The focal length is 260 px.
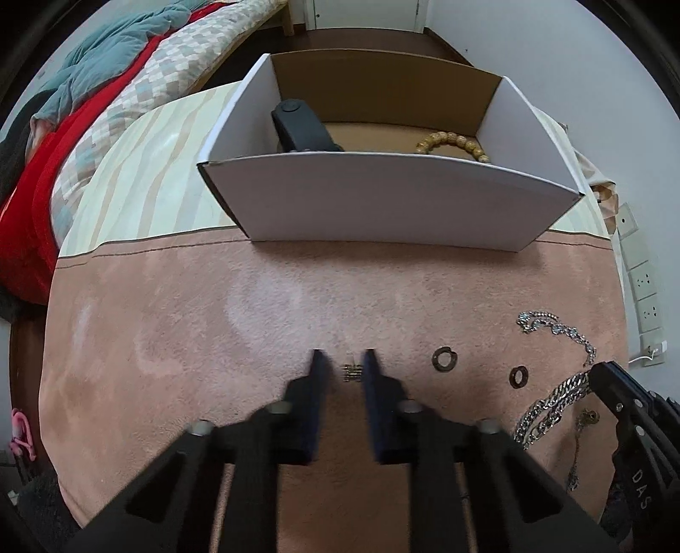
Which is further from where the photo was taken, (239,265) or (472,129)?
(472,129)

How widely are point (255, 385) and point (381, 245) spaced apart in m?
0.11

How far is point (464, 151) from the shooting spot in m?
0.17

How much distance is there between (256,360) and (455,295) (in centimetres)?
11.6

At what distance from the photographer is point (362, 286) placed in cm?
14.2

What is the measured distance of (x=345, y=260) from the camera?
0.15 m

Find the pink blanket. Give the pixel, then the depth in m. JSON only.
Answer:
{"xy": [191, 340], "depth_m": 0.133}

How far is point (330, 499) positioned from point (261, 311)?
112 millimetres

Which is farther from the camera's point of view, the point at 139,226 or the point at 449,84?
the point at 139,226

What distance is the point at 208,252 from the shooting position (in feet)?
0.49

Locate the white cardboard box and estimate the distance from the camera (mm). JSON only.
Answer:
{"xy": [382, 204], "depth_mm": 113}

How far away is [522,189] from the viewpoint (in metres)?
0.09

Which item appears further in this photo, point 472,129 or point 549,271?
point 472,129

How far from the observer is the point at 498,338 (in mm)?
132

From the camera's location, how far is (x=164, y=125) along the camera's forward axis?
0.669 ft

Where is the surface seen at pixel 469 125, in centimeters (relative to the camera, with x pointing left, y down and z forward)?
(-10.8, -13.9, 17.1)

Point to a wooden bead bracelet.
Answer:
(455, 141)

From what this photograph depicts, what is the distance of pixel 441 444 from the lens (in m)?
0.06

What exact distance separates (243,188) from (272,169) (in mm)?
19

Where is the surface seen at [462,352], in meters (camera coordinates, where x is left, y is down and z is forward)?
(-0.066, 0.035, 0.130)
